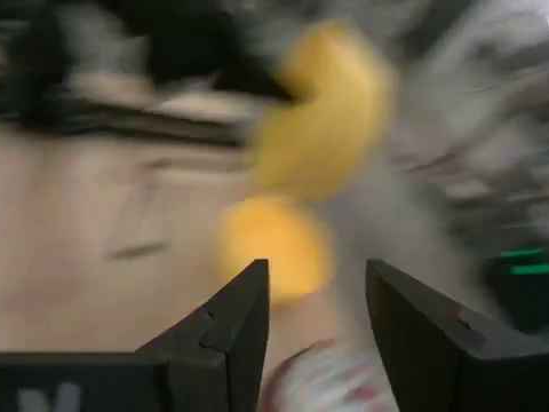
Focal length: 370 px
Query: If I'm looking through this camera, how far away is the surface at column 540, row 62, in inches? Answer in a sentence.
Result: Seen from the camera, the surface at column 540, row 62 lies at a depth of 111.5 inches.
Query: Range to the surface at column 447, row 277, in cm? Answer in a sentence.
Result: Along the camera's viewing axis, the surface at column 447, row 277 is 267.4 centimeters out.
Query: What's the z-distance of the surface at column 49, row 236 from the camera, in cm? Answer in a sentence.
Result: In camera coordinates, the surface at column 49, row 236 has a depth of 48.8 centimeters.
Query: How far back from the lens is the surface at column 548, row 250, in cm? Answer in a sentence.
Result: The depth of the surface at column 548, row 250 is 241.2 centimeters.
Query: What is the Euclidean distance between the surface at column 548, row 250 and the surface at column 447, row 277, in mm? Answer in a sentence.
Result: The surface at column 548, row 250 and the surface at column 447, row 277 are 661 millimeters apart.
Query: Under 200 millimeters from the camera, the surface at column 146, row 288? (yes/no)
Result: No
